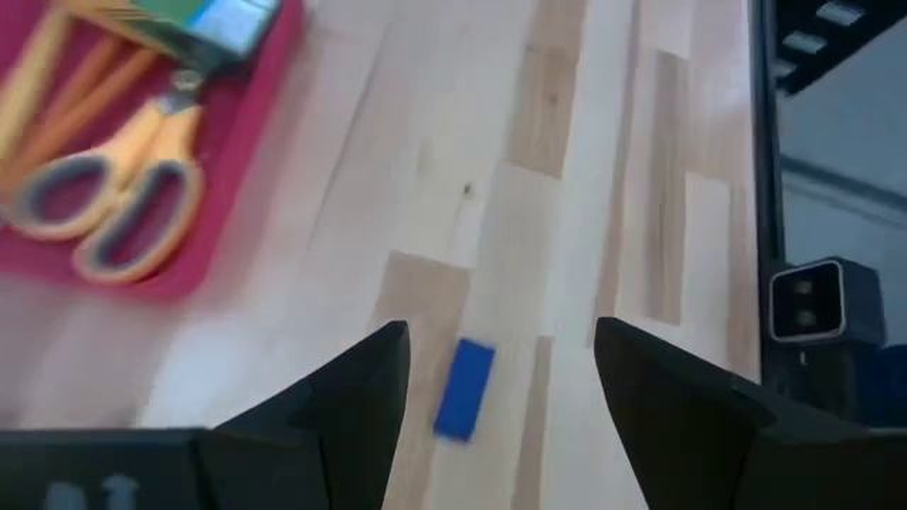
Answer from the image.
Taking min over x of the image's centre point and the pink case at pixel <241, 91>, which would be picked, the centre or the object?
the object
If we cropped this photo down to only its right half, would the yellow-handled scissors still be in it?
no
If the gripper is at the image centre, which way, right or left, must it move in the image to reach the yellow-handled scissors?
left
